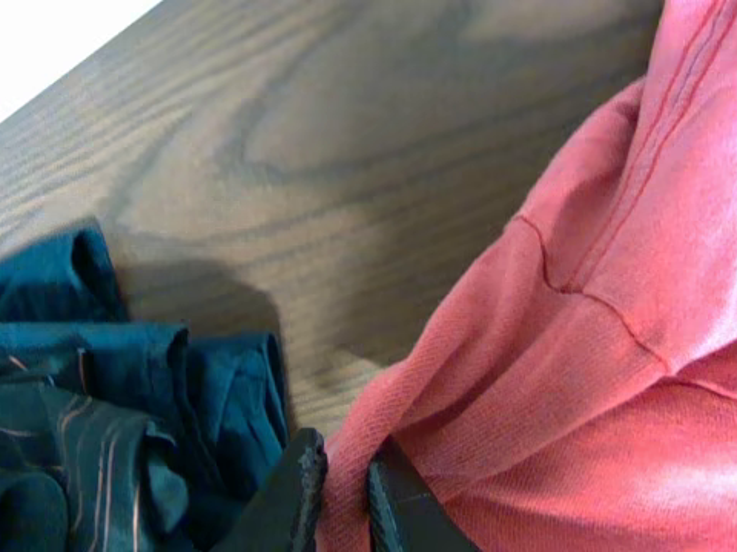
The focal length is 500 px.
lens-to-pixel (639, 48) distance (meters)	0.19
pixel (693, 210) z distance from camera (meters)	0.14
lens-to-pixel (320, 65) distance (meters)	0.23
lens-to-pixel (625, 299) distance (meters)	0.14
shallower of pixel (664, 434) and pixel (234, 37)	pixel (664, 434)
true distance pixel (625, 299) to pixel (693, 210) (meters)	0.03
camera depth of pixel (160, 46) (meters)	0.26
